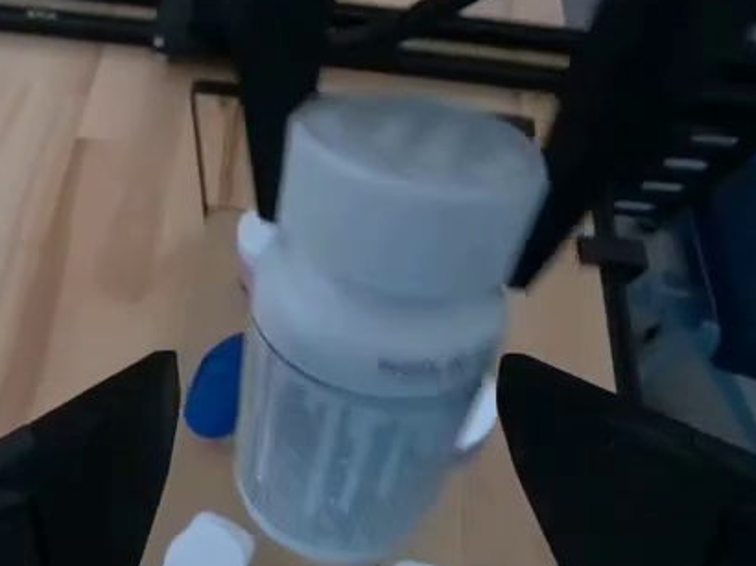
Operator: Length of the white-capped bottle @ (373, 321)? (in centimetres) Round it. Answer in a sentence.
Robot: At its longest, the white-capped bottle @ (373, 321) measures roughly 10 centimetres.
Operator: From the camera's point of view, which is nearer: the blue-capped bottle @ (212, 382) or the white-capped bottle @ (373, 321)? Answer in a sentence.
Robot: Of the blue-capped bottle @ (212, 382) and the white-capped bottle @ (373, 321), the camera is closer to the white-capped bottle.
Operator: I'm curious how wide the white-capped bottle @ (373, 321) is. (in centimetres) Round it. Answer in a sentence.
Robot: For the white-capped bottle @ (373, 321), the width is 5 centimetres.
